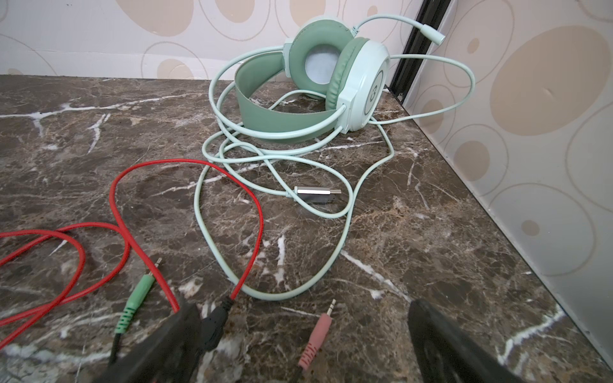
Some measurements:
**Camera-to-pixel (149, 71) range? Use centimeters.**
Around 36.1 centimeters.

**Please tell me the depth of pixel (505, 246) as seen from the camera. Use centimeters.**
Around 21.4 centimeters.

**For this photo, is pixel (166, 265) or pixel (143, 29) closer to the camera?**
Pixel (166, 265).

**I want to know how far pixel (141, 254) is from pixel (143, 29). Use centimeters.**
Around 35.0 centimeters.

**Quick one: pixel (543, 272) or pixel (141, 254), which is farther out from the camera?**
Pixel (543, 272).

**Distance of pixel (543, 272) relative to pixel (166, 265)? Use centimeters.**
Around 39.8 centimeters.

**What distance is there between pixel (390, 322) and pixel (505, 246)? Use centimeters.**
Around 15.0 centimeters.

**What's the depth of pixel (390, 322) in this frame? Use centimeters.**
Around 16.2 centimeters.

